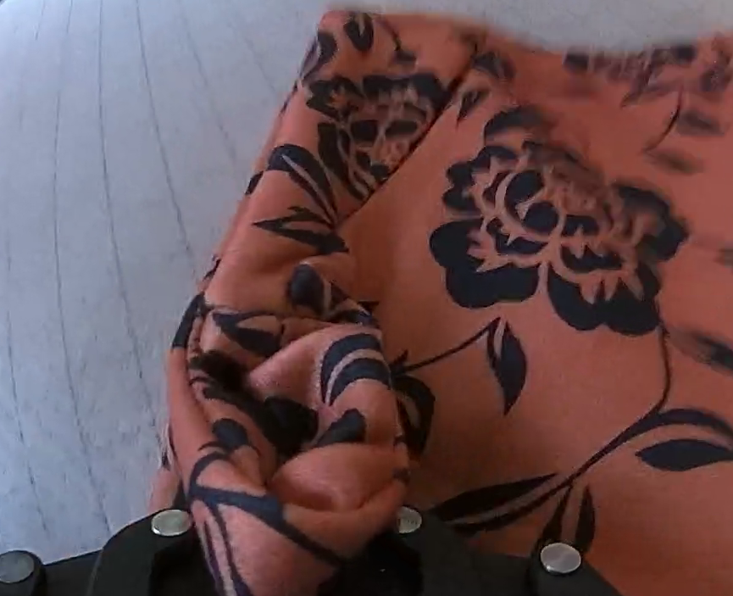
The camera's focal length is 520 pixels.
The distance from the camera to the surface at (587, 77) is 20.8 centimetres.
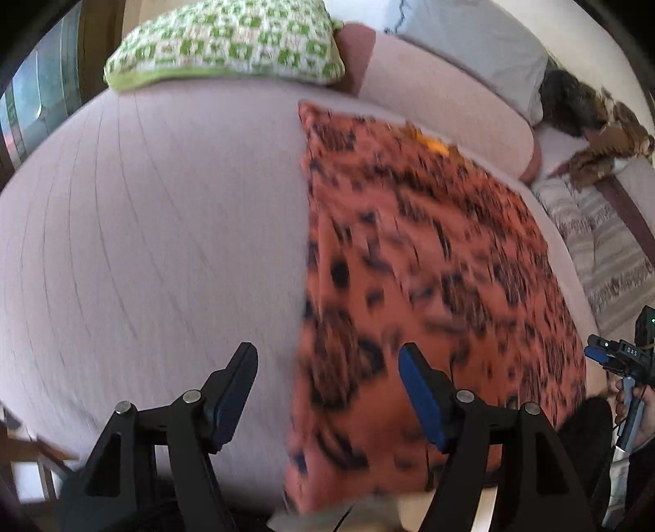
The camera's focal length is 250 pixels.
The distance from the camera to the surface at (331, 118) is 32.6 centimetres.
